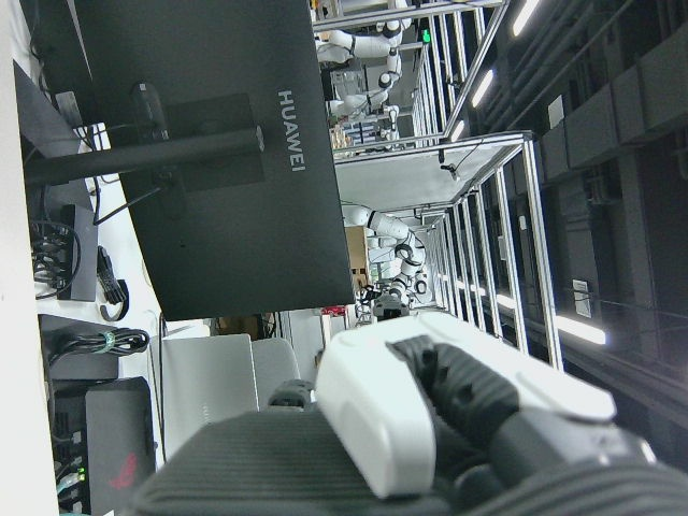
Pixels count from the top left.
more distant: the spot at pixel x=486, y=369 or the spot at pixel x=75, y=430 ... the spot at pixel x=75, y=430
more remote of the spot at pixel x=500, y=370 and the spot at pixel x=203, y=30 ... the spot at pixel x=203, y=30
the spot at pixel x=486, y=369 / the spot at pixel x=366, y=360 distance ... 2.3 centimeters
Distance (the spot at pixel x=203, y=30, the spot at pixel x=75, y=430) ... 54.5 centimeters
depth to the spot at pixel x=366, y=360 ... 9.8 centimeters
